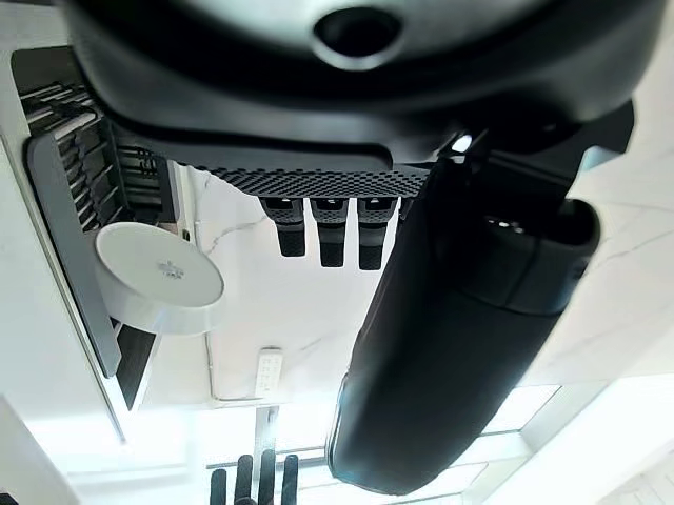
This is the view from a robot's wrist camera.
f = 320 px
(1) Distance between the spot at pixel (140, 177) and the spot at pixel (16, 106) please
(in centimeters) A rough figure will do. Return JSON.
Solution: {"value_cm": 32}
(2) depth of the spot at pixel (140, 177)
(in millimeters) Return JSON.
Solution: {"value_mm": 449}
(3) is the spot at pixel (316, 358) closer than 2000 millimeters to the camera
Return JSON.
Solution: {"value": true}
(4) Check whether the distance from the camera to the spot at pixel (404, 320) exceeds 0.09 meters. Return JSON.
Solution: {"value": false}
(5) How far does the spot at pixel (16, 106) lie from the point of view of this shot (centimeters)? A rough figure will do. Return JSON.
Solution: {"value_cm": 16}
